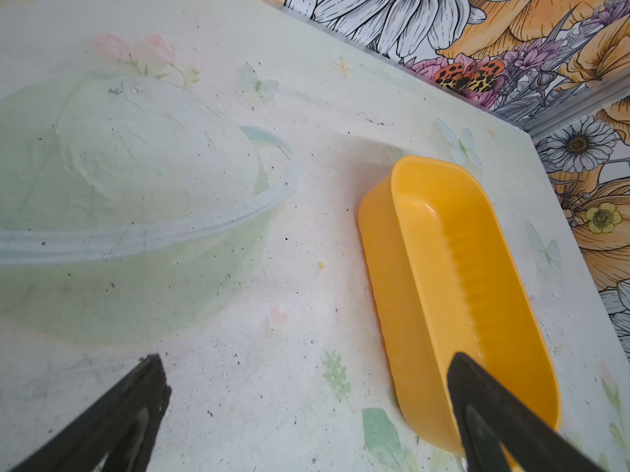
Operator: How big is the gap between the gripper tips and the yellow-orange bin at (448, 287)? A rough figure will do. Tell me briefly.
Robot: 301 millimeters, roughly.
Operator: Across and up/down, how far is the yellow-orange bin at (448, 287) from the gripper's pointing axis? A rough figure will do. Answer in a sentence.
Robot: It's 169 millimeters right and 144 millimeters down.
